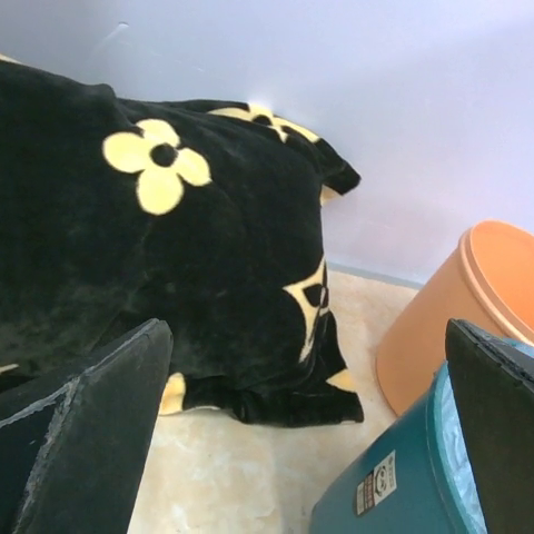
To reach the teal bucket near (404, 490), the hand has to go right.
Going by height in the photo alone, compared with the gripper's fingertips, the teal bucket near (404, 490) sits lower.
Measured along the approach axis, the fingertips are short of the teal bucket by 1.5 centimetres.
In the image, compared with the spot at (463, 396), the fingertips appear higher.
